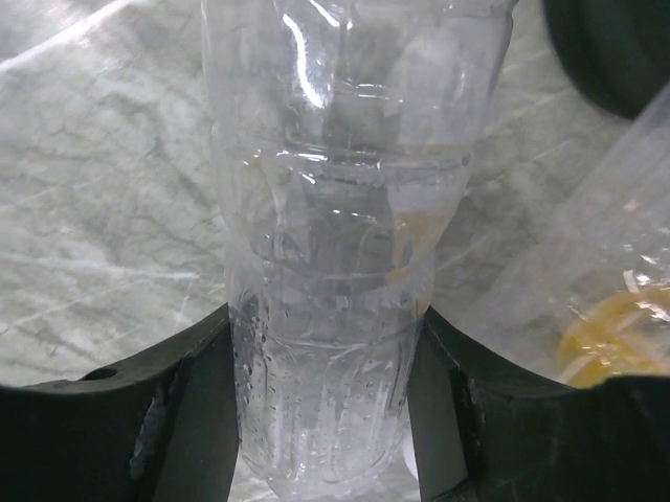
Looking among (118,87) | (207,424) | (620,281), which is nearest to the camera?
(207,424)

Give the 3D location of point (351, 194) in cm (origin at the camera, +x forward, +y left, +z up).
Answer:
(10.4, -0.2, 1.4)

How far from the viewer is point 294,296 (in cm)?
11.0

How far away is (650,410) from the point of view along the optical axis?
3.3 centimetres

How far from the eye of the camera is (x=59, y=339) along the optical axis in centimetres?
16.5

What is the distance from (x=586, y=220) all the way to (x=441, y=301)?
0.212 feet

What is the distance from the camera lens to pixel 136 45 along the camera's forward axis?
116mm

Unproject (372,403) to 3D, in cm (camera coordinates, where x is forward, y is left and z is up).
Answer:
(12.5, -0.9, -4.7)

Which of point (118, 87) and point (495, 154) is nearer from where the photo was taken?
point (118, 87)

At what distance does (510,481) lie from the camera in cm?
5.9

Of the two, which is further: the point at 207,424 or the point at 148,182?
the point at 148,182

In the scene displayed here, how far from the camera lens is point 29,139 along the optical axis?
12.6 centimetres

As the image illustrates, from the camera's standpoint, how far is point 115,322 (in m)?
0.164

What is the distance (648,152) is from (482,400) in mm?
136

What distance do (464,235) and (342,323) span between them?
0.070 m

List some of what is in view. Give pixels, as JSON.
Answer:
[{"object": "clear bottle", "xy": [335, 261]}]

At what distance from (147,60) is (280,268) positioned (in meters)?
0.072

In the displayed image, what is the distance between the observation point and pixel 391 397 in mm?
128
